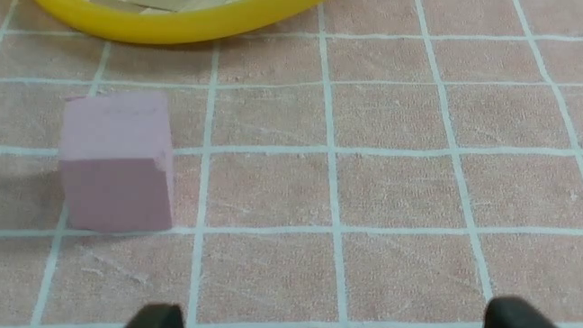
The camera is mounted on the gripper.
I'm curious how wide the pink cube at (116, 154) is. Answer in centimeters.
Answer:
To fit around the pink cube at (116, 154), the fingers should spread 3.5 centimeters.
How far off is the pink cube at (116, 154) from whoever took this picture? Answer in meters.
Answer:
Measured from the camera, the pink cube at (116, 154) is 0.261 meters away.
